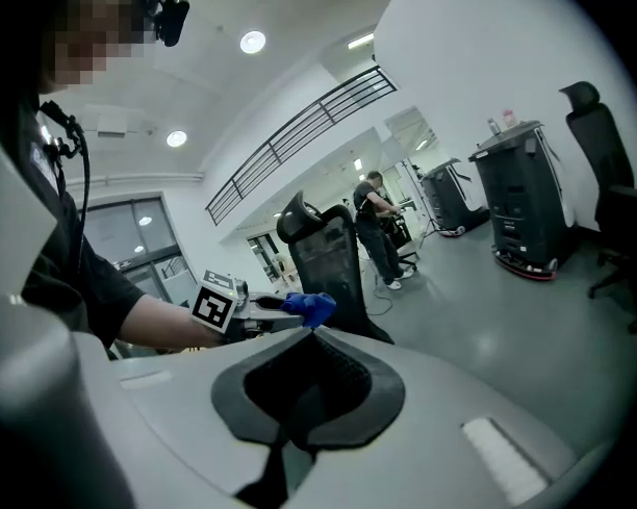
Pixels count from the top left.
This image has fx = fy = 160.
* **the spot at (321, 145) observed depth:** 9.5 feet
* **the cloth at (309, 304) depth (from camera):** 0.9 feet
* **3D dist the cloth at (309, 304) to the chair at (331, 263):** 1.1 feet
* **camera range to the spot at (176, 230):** 11.3 feet
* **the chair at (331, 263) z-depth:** 2.0 feet
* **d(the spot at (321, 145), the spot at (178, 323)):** 11.9 feet
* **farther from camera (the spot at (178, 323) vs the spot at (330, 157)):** the spot at (330, 157)
